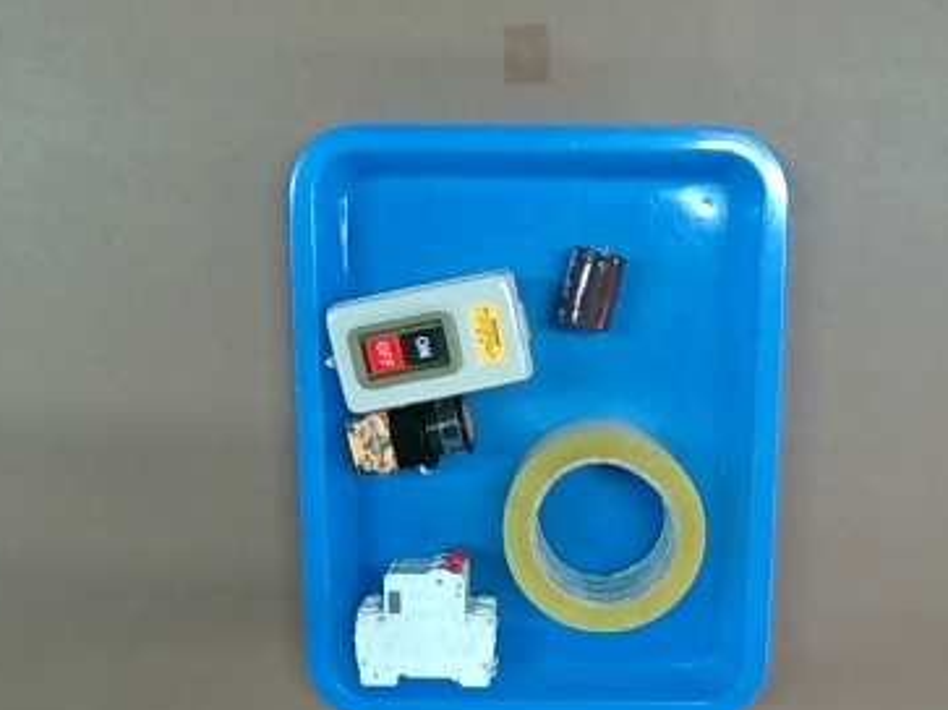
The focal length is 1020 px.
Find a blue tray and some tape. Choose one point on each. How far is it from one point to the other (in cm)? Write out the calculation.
Blue tray: at (398, 204), depth ≈ 56.0 cm
Tape: at (635, 596), depth ≈ 55.9 cm
Difference in the image plane ≈ 25.3 cm
Depth difference = 56.0 - 55.9 = 0.1 cm
Total distance = √(difference in the image plane² + depth difference²) = √(25.3² + 0.1²) = 25.3 cm
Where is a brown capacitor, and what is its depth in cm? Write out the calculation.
Location: (594, 272)
Edge pixels: (581, 326), (600, 250)
Span in pixels = √((600 - 581)² + (326 - 250)²) = 78 px
True span ≈ 4.2 cm
Distance from the camera = focal length × true span / span in pixels = 1020 × 4.2 / 78 = 54.9 cm
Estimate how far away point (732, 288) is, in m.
0.57
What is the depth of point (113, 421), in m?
0.58
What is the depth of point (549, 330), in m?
0.57
